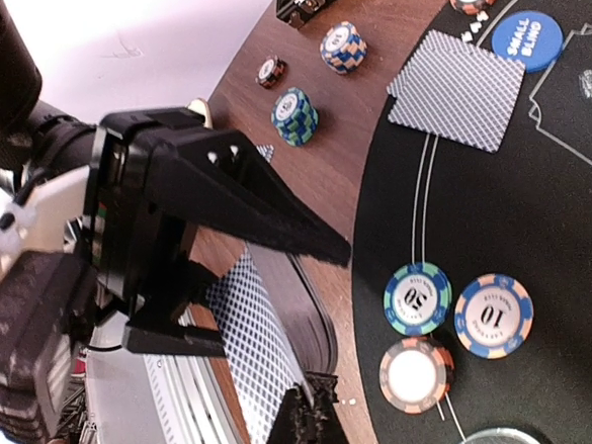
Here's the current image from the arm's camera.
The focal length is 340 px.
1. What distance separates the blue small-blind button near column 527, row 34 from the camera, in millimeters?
157 millimeters
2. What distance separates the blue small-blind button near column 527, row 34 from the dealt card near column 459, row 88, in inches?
2.4 inches
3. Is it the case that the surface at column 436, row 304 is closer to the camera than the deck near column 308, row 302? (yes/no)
No
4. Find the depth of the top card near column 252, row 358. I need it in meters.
0.123 meters
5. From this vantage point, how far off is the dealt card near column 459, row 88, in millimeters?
191 millimeters
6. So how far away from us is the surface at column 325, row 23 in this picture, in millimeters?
331 millimeters
